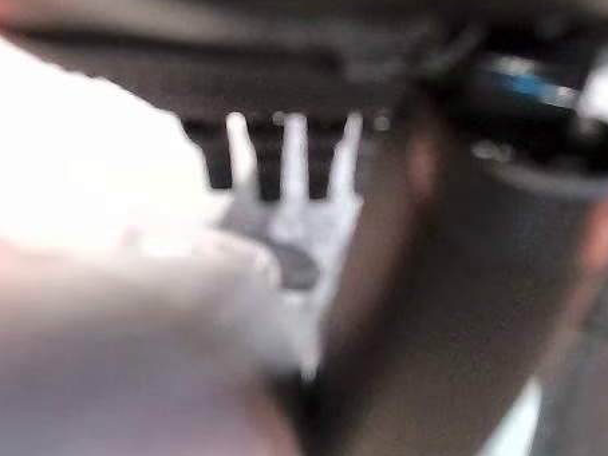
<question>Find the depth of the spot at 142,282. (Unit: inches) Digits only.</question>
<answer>3.1</answer>
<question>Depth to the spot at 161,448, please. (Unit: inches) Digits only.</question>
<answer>2.0</answer>
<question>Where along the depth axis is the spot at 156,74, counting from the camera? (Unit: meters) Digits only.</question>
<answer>0.064</answer>
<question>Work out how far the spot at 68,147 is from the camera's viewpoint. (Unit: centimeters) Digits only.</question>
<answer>56.9</answer>
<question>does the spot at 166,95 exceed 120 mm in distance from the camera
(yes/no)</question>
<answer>No.</answer>
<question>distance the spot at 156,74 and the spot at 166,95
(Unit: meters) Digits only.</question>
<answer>0.008</answer>
